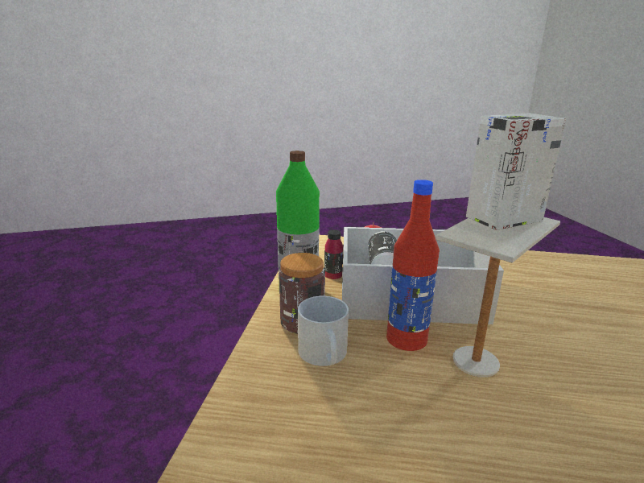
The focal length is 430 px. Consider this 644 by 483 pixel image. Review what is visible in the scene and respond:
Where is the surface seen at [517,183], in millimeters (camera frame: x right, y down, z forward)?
(279, -84, 620)

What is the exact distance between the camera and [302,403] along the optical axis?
25.86 inches

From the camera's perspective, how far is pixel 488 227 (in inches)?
25.56

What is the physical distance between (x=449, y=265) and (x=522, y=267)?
0.710ft

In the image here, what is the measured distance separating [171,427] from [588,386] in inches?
61.52

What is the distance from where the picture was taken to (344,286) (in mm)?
841

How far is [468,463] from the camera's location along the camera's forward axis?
0.56 metres

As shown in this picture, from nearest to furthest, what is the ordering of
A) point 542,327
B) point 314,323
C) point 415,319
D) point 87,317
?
point 314,323
point 415,319
point 542,327
point 87,317

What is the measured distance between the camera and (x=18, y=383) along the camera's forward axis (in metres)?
1.97

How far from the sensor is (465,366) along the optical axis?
2.387ft

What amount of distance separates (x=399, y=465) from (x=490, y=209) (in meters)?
0.38

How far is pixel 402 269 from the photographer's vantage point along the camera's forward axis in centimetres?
72.5

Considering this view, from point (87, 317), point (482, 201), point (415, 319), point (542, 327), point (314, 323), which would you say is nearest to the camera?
point (482, 201)

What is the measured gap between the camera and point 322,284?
2.615 ft

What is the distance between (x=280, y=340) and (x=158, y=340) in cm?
169.9

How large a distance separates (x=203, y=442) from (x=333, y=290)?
0.46m

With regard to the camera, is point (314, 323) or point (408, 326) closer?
point (314, 323)

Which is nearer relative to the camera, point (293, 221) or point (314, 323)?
point (314, 323)

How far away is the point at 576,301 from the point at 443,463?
0.57m

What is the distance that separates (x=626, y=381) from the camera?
71.1 centimetres

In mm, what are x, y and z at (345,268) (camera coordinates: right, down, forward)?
(45, 51, 826)

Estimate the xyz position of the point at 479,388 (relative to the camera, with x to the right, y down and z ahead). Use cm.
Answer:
(25.1, 23.5, 69.2)
